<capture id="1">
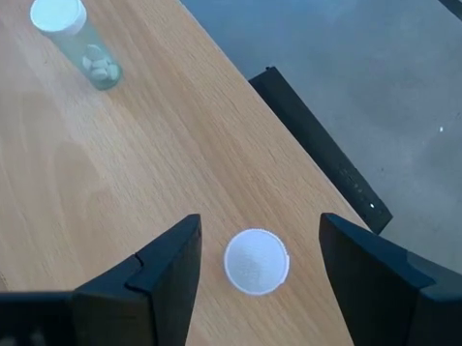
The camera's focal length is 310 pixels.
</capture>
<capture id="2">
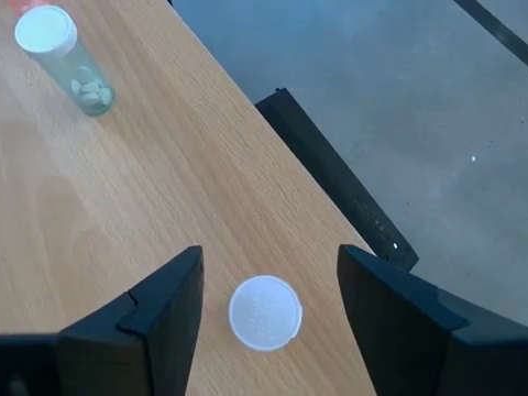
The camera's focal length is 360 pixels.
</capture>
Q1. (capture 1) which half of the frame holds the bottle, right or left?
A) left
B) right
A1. A)

